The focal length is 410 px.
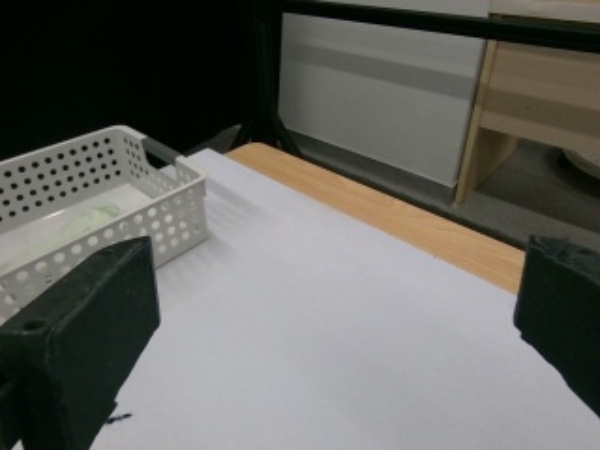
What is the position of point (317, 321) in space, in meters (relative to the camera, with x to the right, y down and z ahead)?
(0.016, 0.087, 0.366)

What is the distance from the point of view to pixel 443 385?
12.24 inches

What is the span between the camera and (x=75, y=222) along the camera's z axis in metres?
0.469

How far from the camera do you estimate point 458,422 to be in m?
0.287

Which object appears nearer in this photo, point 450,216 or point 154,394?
point 154,394

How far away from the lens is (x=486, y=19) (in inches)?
33.54

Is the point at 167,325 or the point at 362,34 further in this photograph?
the point at 362,34

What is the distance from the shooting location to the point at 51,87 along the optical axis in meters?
1.030

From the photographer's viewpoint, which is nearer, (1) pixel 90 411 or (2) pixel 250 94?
(1) pixel 90 411

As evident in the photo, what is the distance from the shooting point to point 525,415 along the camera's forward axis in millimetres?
289

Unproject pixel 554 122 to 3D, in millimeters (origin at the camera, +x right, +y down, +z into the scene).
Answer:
(773, -311, 1227)

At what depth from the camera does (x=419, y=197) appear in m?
1.577

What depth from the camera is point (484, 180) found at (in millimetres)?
1662

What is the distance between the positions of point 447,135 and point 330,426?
1.339 metres

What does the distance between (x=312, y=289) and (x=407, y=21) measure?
0.813 meters

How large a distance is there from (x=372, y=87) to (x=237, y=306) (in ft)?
4.452

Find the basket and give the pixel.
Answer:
(137, 199)

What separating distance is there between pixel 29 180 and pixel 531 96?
131.4cm
